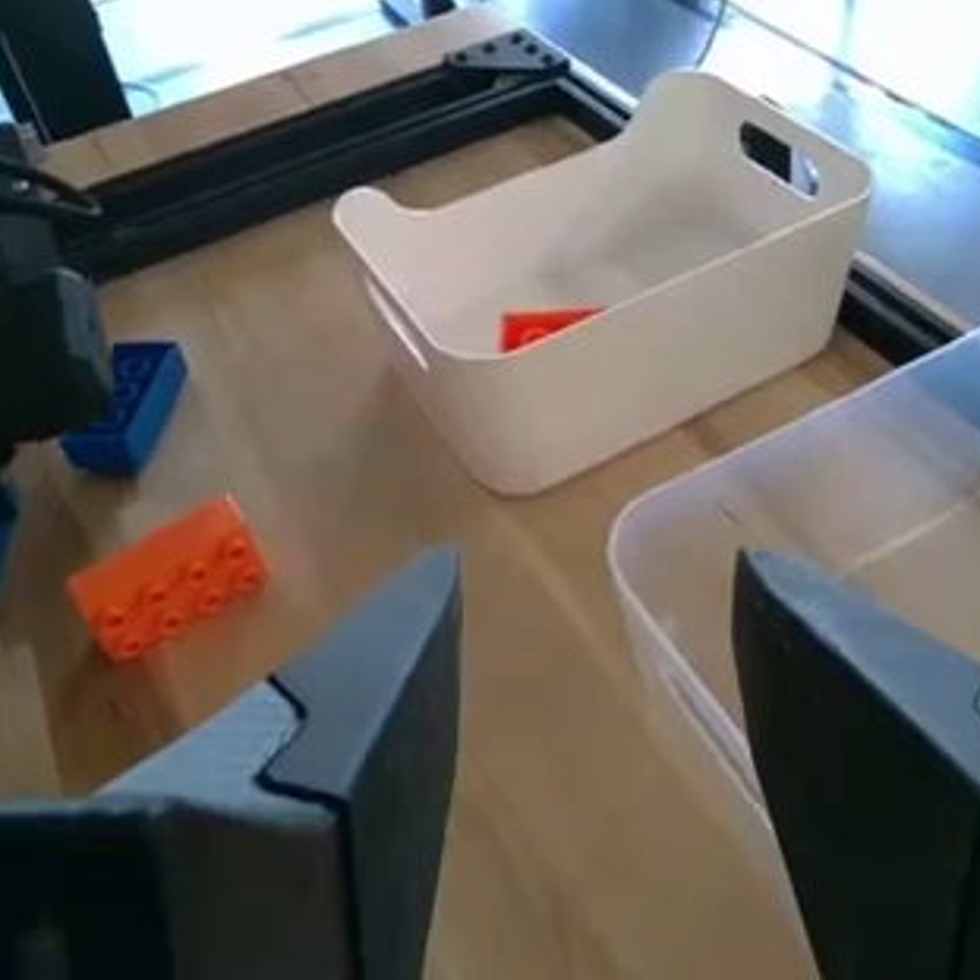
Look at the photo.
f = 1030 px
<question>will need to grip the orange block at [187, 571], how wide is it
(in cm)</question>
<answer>3.7 cm</answer>
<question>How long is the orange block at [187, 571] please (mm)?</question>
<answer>63 mm</answer>
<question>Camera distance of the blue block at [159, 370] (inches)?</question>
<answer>18.2 in</answer>
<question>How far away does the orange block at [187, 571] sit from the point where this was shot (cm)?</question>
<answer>37.2 cm</answer>
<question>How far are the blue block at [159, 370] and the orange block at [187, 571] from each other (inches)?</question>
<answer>4.9 in</answer>
